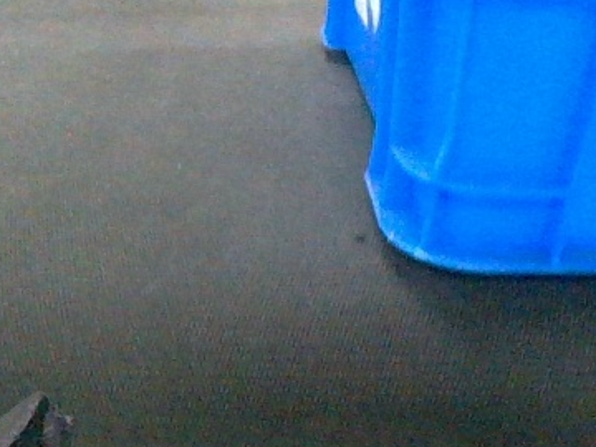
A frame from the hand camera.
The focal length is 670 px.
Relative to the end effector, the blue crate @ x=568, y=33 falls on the right.
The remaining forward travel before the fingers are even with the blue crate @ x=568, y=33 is 10.4 cm.
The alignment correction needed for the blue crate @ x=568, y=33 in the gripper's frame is 6.4 cm right and 3.6 cm up.
